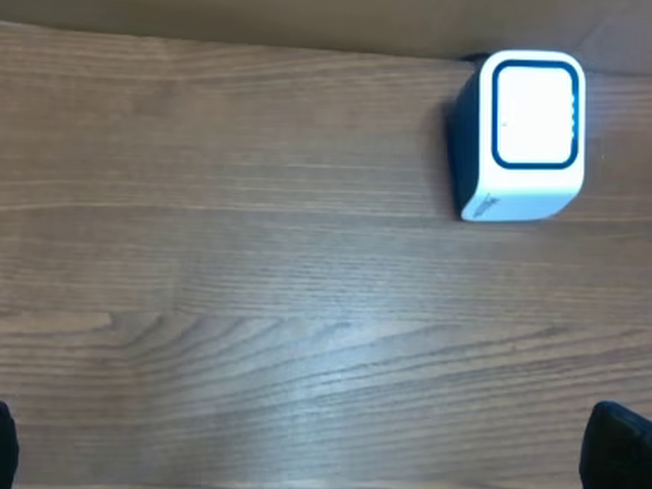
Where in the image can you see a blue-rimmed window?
(521, 137)

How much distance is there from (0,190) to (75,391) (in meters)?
0.17

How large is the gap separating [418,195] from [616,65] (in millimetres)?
253

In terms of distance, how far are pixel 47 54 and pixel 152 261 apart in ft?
0.70

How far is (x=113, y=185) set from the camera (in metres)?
0.44

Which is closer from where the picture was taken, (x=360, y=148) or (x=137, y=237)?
(x=137, y=237)

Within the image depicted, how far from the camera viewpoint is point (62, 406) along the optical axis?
385 millimetres

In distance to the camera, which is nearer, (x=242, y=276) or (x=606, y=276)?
(x=242, y=276)

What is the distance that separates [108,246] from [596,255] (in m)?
0.42

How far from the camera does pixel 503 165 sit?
1.401 ft

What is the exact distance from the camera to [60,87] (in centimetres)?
45.4

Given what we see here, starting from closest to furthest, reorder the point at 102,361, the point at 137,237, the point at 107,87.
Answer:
the point at 102,361 → the point at 137,237 → the point at 107,87

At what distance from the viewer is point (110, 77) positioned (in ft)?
1.52

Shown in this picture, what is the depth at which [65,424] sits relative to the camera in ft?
1.25

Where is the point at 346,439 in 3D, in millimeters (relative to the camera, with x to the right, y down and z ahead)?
(15, 149, 414)

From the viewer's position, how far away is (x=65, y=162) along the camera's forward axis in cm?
43.6

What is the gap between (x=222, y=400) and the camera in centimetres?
40.5

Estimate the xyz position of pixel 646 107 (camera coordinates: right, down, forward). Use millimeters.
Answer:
(315, -136, 550)
